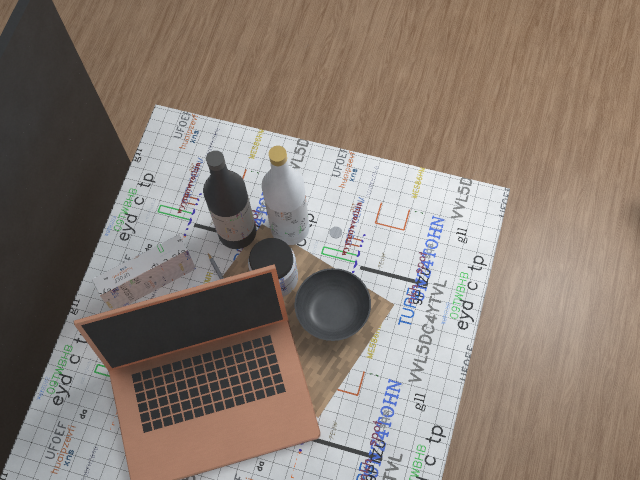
I'd like the distance from the camera to the bowl at [332, 304].
(a) 1.17 meters
(b) 1.72 meters
b
What's the distance to the bottle at [228, 203] from the camera position?
(a) 3.38 meters
(b) 1.60 meters
(c) 0.76 meters
b
Distance from camera: which is greater, the box at [144, 273] or the point at [267, 27]?
(a) the point at [267, 27]
(b) the box at [144, 273]
a
At what distance from the camera does the jar at [277, 256] appear?
(a) 3.00 meters
(b) 1.65 meters
(c) 5.46 meters
b
camera to the point at [87, 103] distance pls
(a) 1.93 meters
(b) 1.31 meters
(c) 2.84 meters
a
Which is farther from the spot the photo was taken from, the point at [340, 411] or the point at [313, 135]?
(a) the point at [313, 135]
(b) the point at [340, 411]
a
